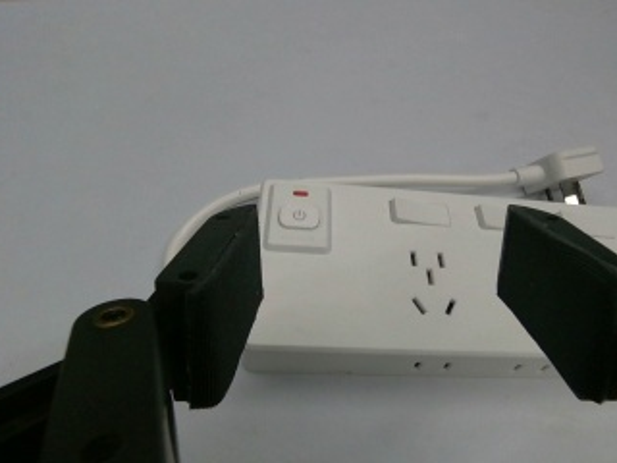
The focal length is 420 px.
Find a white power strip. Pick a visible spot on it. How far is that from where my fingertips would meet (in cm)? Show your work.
Where the fingertips would meet: at (388, 259), depth: about 11.4 cm
White power strip: at (382, 305), depth: about 17.2 cm
Ahead = object depth - fingertip depth = 17.2 - 11.4 = 5.8 cm
Right of the fingertips: about 0.3 cm
Down from the fingertips: about 2.3 cm
Distance = sqrt(ahead^2 + right^2 + down^2) = sqrt(5.8^2 + 0.3^2 + 2.3^2) = 6.2 cm
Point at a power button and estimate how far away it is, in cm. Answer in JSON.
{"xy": [297, 215], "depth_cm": 18.9}
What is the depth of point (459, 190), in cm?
24.2
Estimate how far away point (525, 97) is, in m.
0.320
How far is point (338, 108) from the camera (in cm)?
28.1
